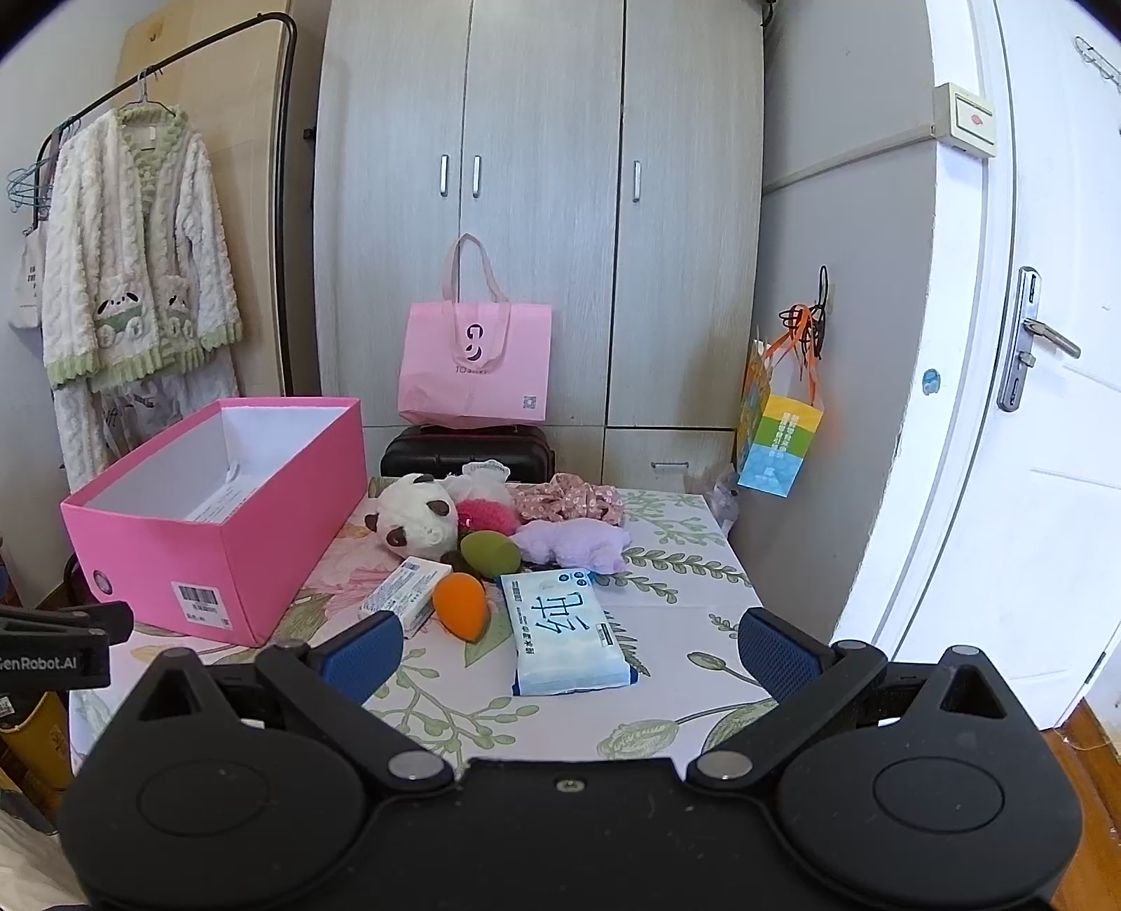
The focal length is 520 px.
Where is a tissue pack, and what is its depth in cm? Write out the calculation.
Position in the image: (567, 631)
Edges: (514, 638), (608, 624)
Size in the image = √((608 - 514)² + (638 - 624)²) = 95 px
Actual size ≈ 6.8 cm
Distance from the camera = focal length × actual size / size in the image = 520 × 6.8 / 95 = 37.2 cm
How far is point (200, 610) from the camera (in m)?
0.31
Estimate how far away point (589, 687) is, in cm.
33.2
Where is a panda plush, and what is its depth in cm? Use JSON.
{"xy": [416, 518], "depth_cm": 42.9}
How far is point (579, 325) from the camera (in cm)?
115.2
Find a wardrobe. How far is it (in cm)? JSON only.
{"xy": [539, 209], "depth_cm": 102.5}
